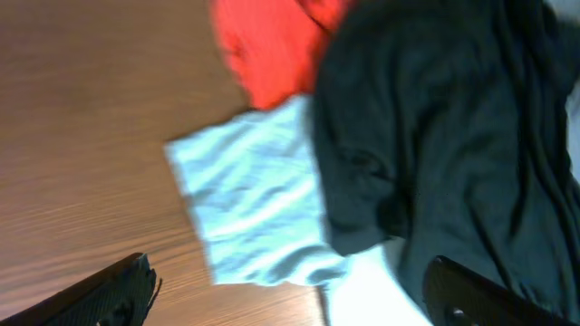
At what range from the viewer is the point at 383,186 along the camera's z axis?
28.4 cm

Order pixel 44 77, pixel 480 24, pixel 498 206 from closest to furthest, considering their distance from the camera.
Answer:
pixel 44 77 → pixel 480 24 → pixel 498 206

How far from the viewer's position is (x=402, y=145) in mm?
278

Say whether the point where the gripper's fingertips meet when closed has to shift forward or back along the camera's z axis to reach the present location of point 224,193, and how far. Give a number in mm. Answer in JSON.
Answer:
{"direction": "forward", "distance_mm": 175}

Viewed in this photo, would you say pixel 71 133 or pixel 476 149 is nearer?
pixel 71 133

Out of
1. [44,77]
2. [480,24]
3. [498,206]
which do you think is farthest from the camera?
[498,206]

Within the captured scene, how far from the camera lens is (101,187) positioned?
0.255 metres

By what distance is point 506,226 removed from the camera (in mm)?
321

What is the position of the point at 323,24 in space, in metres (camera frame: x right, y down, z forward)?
(0.035, -0.133, 0.283)

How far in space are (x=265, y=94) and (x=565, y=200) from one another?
35.0 centimetres

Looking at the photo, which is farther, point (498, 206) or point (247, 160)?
point (498, 206)

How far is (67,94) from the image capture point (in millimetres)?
249

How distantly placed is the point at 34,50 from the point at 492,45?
427 mm

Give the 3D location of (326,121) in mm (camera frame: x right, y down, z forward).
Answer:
(37, -38, 276)

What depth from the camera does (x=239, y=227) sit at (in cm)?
27.5

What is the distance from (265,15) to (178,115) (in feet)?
0.406

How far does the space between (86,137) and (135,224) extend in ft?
0.283

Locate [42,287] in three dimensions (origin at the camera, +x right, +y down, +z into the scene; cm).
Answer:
(-20.7, 10.6, 24.6)

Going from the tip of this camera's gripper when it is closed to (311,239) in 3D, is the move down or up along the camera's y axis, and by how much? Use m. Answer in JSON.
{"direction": "down", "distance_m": 0.042}

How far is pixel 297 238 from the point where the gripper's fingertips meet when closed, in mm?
197

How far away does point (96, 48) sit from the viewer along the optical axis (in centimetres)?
25.3

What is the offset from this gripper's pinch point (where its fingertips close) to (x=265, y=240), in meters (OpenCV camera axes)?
(-0.020, 0.040, 0.187)

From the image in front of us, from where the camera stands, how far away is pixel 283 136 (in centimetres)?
28.1

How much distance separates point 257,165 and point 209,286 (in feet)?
0.402

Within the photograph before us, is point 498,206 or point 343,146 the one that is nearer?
point 343,146

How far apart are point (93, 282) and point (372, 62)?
0.262m

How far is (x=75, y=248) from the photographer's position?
251mm
